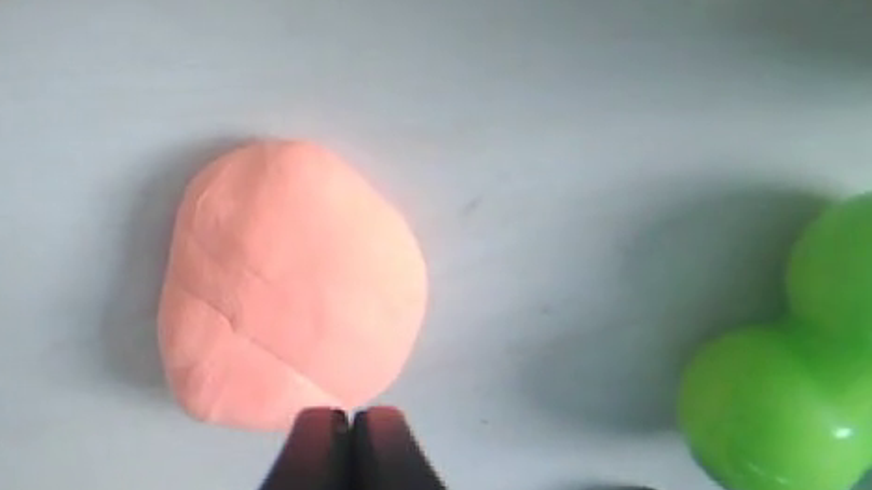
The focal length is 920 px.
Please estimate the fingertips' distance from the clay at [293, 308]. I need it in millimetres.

roughly 44 mm

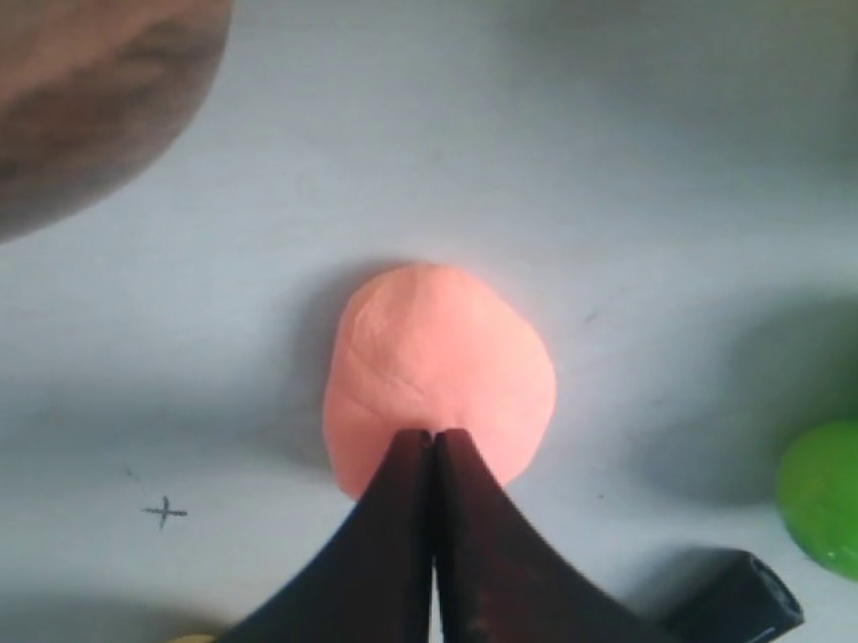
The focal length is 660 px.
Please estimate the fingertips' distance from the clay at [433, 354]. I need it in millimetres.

roughly 23 mm

